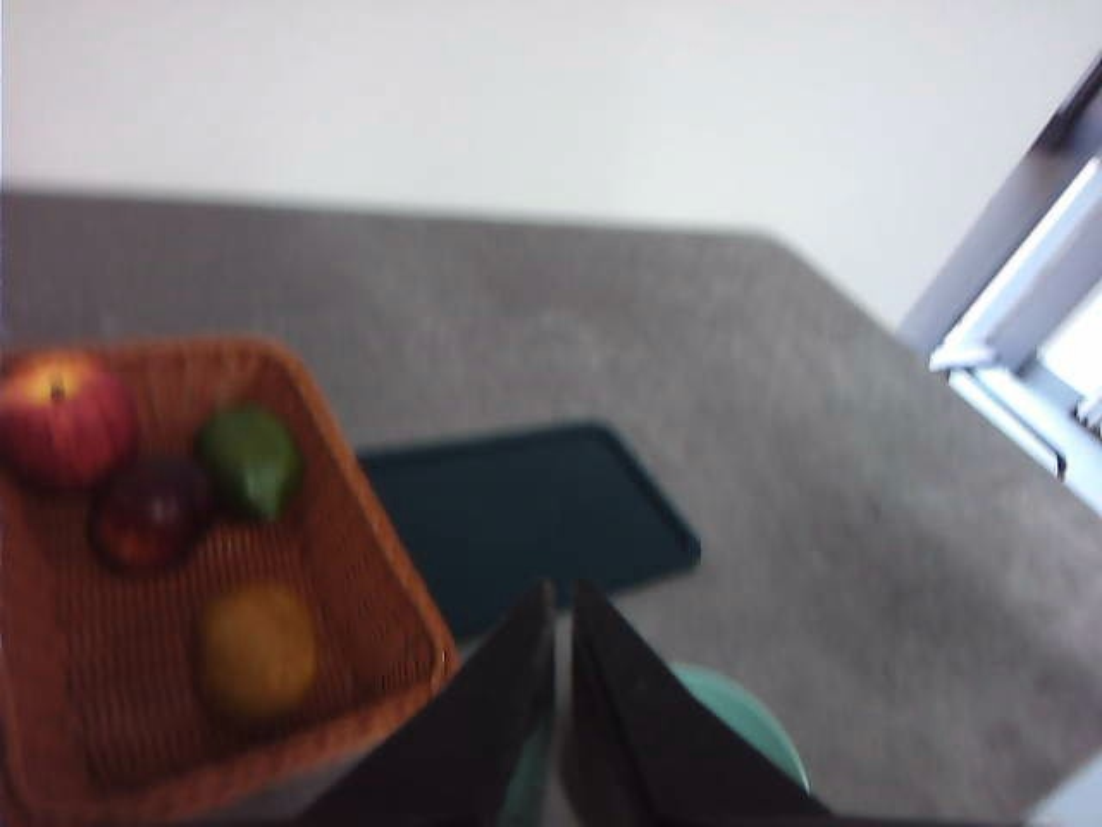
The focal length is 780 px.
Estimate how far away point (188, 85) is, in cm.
66.8
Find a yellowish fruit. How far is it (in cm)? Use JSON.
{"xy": [253, 648], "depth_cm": 37.1}
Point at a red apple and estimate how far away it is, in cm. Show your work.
Position in the image: (66, 421)
Edge pixels: (68, 352), (68, 488)
Size in pixels = 488 - 352 = 136 px
Actual size ≈ 7.5 cm
Distance = focal length × actual size / size in pixels = 780 × 7.5 / 136 = 43.0 cm
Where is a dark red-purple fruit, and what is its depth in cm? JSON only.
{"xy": [150, 510], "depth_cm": 40.1}
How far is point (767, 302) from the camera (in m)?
1.05
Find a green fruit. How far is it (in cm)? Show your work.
Position in the image: (250, 460)
Edge pixels: (224, 409), (283, 510)
Size in pixels = √((283 - 224)² + (510 - 409)²) = 117 px
Actual size ≈ 7.2 cm
Distance = focal length × actual size / size in pixels = 780 × 7.2 / 117 = 48.0 cm
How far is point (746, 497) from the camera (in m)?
0.71
